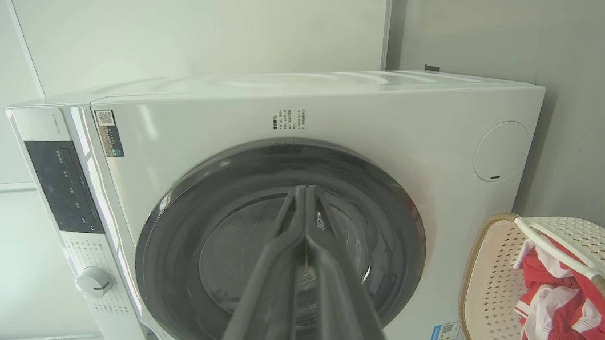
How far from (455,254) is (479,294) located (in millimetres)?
83

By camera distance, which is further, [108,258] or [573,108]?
[108,258]

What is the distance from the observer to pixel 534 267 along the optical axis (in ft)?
1.427

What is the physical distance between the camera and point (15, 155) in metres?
1.229

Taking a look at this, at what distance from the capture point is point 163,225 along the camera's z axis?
17.01 inches

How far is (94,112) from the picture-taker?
392 millimetres

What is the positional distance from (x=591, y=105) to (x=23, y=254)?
2250 mm

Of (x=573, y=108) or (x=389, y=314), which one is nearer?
(x=573, y=108)

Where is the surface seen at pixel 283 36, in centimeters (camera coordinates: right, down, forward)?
(-7.2, -51.4, 111.8)

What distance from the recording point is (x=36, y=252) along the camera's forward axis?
1.466 meters

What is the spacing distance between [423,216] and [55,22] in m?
1.421

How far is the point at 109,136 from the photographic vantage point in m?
0.402

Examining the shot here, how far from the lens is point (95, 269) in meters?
0.520

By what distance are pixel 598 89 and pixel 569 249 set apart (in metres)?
0.260

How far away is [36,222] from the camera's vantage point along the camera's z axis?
1398 millimetres

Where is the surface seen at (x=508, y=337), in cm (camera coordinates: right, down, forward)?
(38.2, 31.0, 46.8)

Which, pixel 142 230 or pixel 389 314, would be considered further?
pixel 389 314

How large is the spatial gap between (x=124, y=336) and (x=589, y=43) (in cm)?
99.9

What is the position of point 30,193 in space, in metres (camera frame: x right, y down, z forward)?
(-1.263, 0.108, 1.323)

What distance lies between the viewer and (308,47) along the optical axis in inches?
44.76

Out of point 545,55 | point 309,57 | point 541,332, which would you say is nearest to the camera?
point 541,332

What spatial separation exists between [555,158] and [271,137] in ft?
1.594

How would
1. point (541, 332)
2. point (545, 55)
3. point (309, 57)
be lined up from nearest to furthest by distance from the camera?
point (541, 332) → point (545, 55) → point (309, 57)
